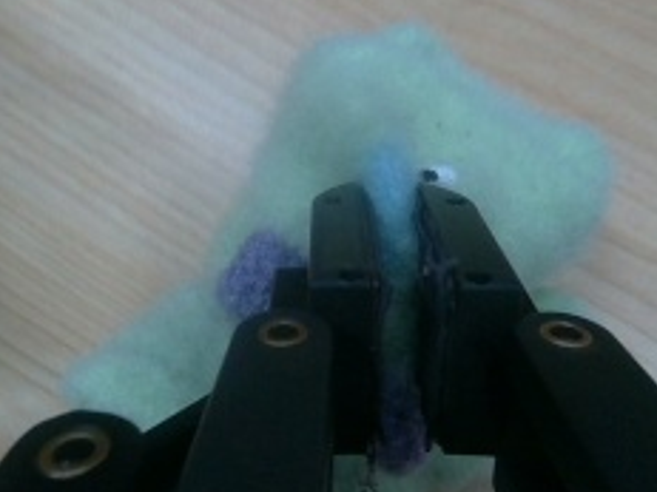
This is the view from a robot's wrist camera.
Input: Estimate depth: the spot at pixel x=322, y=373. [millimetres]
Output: Around 64 mm.
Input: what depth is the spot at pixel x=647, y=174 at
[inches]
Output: Around 7.1 in.
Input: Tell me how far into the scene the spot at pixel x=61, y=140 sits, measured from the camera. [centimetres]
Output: Around 17.3 cm.
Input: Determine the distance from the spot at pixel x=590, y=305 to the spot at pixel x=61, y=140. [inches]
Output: Around 6.0 in.
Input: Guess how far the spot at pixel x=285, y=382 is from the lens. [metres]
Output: Around 0.063 m.
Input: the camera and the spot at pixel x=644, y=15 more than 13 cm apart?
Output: Yep.
